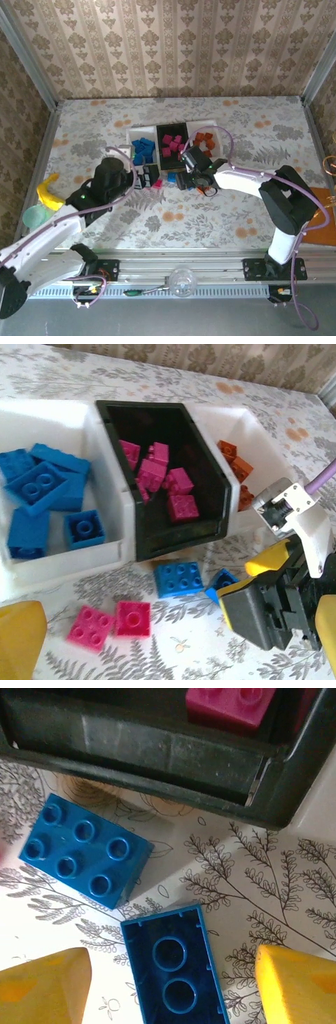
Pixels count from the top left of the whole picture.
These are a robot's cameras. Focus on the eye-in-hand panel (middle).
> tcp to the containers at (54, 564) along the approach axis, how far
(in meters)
approximately 0.121 meters
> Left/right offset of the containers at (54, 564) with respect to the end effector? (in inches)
4.2 inches left
